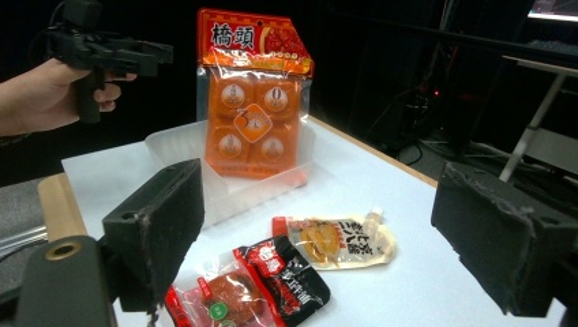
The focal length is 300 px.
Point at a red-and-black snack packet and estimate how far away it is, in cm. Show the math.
Location: (297, 292)
Edges: (264, 288), (307, 262)
Size in pixels = sqrt((307 - 264)^2 + (288 - 262)^2) = 50 px
True size: about 5.6 cm
Distance from the camera = focal length * true size / size in pixels = 300 * 5.6 / 50 = 33.6 cm
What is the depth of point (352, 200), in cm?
48.0
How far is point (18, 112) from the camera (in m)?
0.342
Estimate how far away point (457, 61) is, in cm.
187.7
